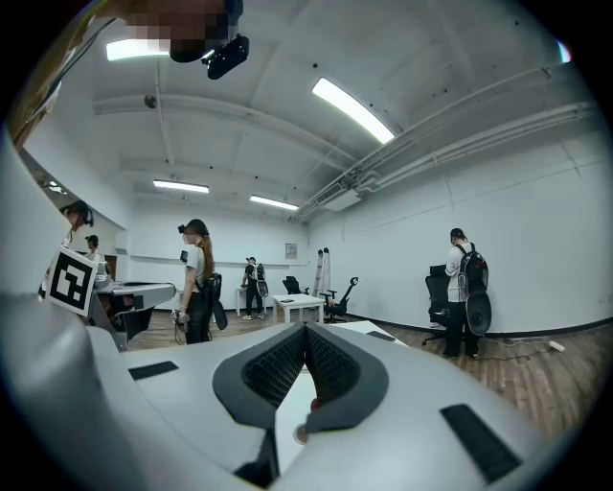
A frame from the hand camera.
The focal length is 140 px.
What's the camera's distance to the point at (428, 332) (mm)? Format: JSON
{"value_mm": 1923}

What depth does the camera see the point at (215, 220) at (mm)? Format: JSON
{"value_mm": 3891}

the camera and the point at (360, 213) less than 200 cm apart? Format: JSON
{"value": false}

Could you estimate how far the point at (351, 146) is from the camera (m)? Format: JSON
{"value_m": 2.534}

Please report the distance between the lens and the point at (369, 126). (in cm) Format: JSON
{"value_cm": 140.3}

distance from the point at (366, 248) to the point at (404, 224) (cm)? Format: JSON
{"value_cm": 105.3}

